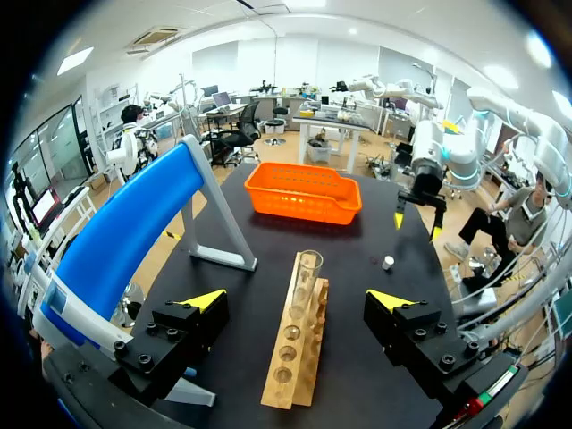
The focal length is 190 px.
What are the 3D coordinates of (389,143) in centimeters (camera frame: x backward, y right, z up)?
(-365.1, 214.4, 183.1)

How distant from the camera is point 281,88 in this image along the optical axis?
145.53 inches

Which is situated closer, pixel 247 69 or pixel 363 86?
pixel 363 86

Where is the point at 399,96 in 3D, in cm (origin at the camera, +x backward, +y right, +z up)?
(-115.3, 88.9, 107.6)

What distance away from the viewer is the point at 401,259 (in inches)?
16.25

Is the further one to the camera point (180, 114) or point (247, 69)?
point (247, 69)

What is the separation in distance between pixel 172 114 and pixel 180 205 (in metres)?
3.37

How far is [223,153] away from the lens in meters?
2.45

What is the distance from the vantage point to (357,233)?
473 millimetres

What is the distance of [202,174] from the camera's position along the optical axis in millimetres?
238

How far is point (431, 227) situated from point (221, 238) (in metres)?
2.02

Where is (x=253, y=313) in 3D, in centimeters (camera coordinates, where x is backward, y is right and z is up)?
(-31.4, -7.5, -16.3)

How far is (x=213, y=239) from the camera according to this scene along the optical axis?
43.8 centimetres

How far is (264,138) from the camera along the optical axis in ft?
10.47

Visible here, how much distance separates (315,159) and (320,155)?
90 mm

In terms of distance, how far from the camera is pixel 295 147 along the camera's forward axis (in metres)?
2.91

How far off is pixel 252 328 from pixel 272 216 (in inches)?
11.61

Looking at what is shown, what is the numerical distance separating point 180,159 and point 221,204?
9.8cm

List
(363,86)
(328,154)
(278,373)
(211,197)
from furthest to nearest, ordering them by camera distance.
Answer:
(328,154), (363,86), (211,197), (278,373)

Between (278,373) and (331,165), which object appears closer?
(278,373)

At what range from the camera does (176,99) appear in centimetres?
177.0

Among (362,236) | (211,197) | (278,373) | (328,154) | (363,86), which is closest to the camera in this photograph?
(278,373)

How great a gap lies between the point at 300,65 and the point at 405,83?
12.546 ft
